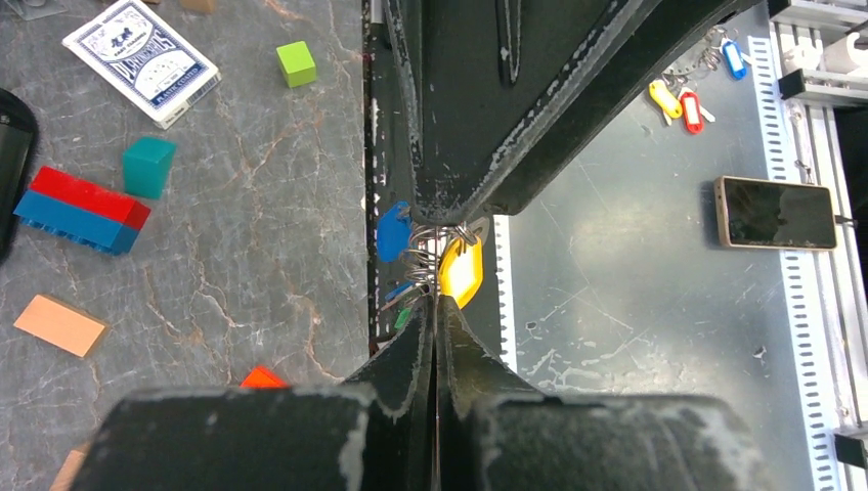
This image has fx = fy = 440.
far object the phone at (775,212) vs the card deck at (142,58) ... phone
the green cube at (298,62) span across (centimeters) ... 3
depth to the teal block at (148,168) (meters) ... 0.33
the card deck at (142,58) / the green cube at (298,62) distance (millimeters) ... 118
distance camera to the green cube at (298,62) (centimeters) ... 37
